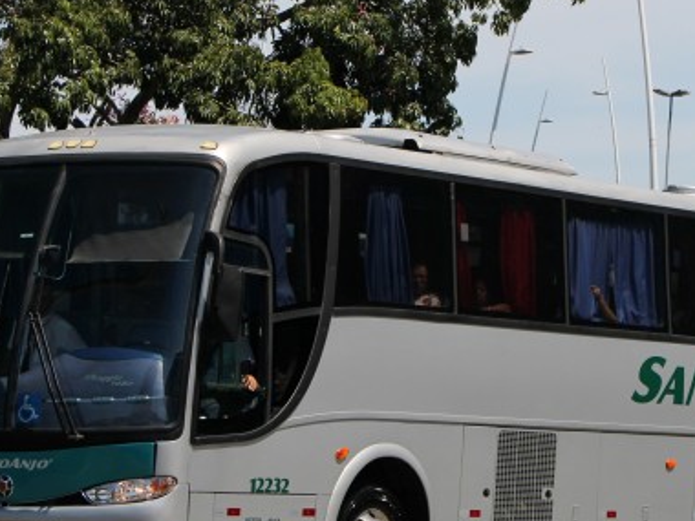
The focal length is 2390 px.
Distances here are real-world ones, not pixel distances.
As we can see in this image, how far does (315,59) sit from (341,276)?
7.67 metres

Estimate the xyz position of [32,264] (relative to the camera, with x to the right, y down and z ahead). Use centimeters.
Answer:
(-212, 3, 1615)

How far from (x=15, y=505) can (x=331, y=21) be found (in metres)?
9.89

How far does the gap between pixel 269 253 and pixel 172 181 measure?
0.86 meters

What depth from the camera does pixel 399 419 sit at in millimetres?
17662

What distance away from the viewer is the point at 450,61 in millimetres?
25659

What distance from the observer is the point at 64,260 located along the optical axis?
52.8 ft

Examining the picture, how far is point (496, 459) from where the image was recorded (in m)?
18.7

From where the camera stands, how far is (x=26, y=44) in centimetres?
2191

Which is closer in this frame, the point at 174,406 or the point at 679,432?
the point at 174,406

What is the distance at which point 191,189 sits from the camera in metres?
16.2

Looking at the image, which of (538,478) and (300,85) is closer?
(538,478)

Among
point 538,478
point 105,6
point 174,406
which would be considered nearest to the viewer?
point 174,406

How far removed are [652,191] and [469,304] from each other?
126 inches

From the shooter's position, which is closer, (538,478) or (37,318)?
(37,318)

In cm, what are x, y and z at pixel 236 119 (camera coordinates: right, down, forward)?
(-111, -141, 2404)

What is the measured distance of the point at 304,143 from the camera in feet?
56.0

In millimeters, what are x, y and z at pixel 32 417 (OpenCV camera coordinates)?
(-2093, 1045, 15903)

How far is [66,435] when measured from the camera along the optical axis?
1578cm

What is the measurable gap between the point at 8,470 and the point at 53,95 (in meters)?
6.94

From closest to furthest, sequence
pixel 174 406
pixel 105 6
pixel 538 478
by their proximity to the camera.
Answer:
pixel 174 406 < pixel 538 478 < pixel 105 6

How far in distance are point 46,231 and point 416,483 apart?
3.51m

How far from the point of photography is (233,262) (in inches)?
641
